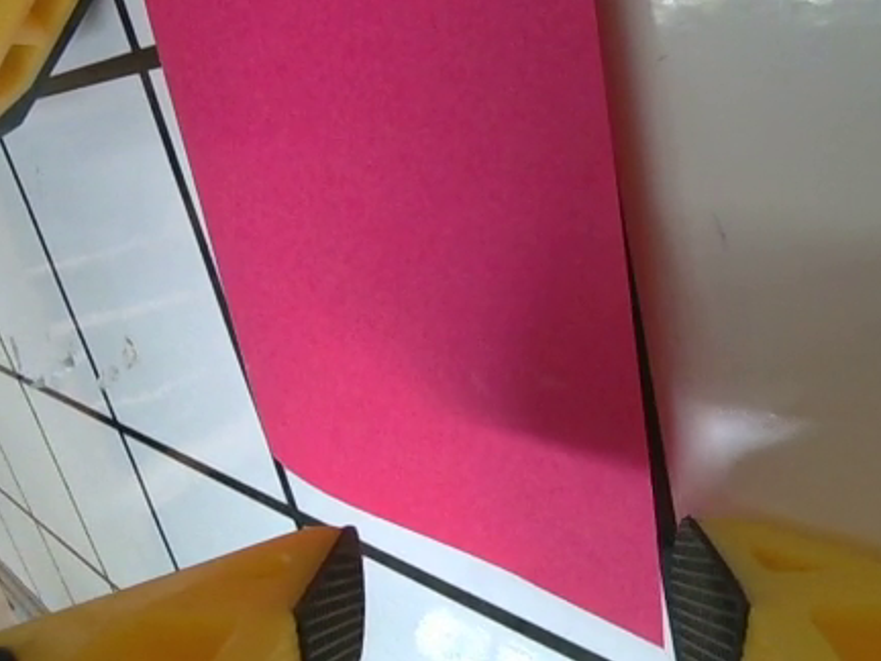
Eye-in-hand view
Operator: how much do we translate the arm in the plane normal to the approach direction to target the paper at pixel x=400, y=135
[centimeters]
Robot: left by 1.5 centimetres, then up by 4.0 centimetres
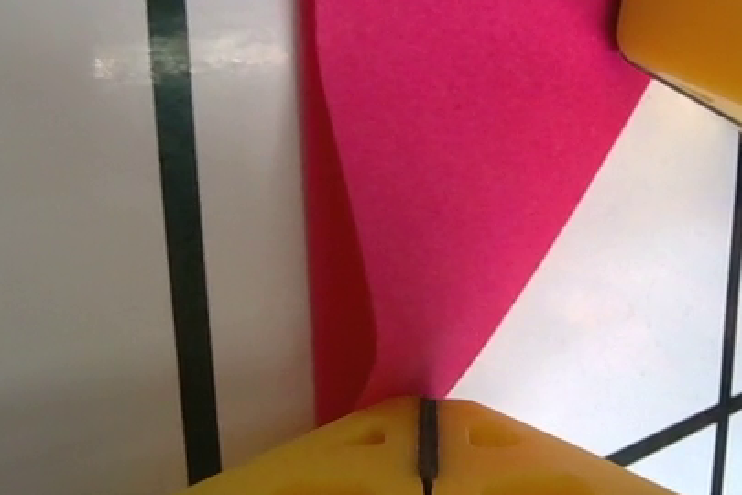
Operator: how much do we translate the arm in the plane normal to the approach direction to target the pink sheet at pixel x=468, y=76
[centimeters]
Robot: right by 0.5 centimetres, then up by 4.2 centimetres
